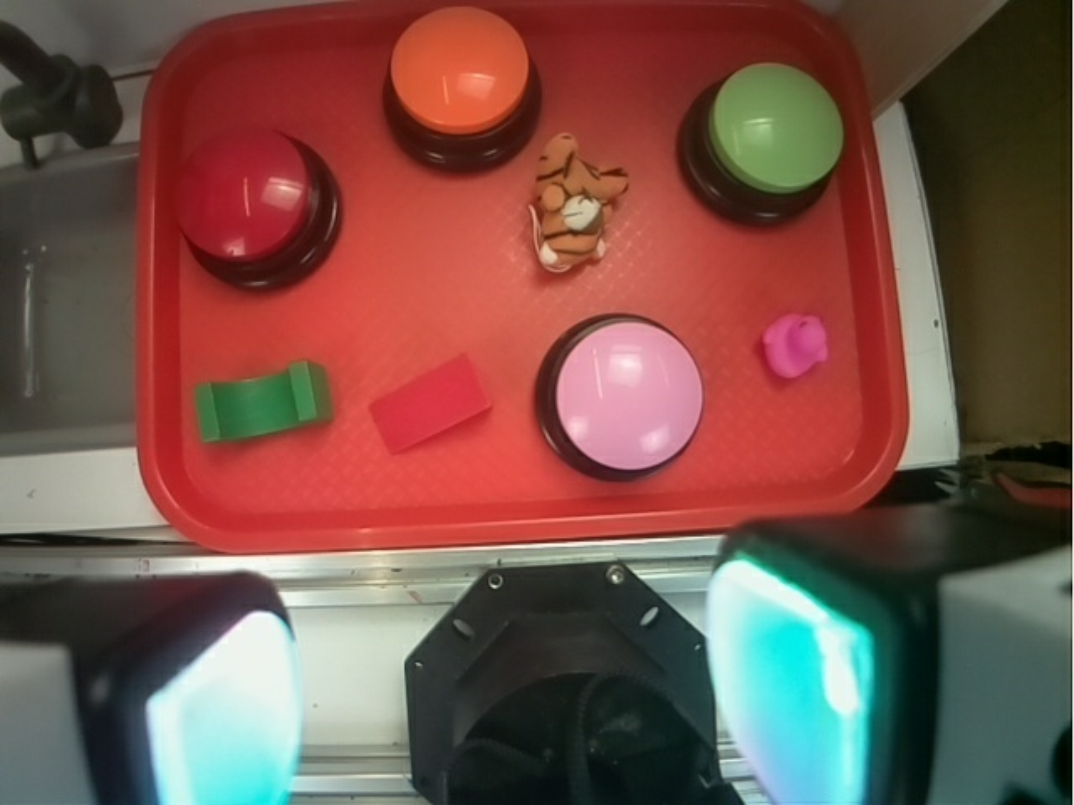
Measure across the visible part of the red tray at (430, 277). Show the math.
True size ≈ 39.8 cm
Edge pixels: (139, 282), (889, 257)
Apparent size = sqrt((889 - 139)^2 + (282 - 257)^2) = 750 px
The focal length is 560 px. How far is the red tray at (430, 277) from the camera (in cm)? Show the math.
Depth = focal length * true size / apparent size = 560 * 39.8 / 750 = 29.7 cm
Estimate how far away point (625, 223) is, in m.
0.30
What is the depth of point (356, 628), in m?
0.28
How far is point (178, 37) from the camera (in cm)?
29.2
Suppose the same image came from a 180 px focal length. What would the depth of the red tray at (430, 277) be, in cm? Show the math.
Depth = focal length * true size / apparent size = 180 * 39.8 / 750 = 9.6 cm
